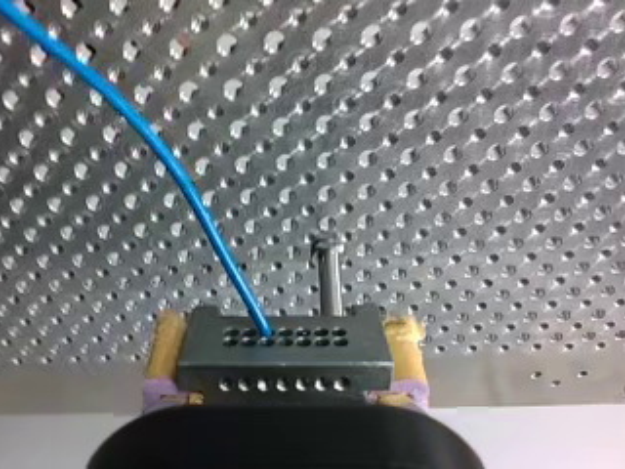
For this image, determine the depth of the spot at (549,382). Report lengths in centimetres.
40.7 cm
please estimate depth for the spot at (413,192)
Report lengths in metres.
0.301 m
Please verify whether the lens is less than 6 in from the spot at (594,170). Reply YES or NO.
NO
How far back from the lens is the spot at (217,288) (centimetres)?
34.3 cm
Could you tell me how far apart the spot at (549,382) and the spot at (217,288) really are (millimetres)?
235 mm
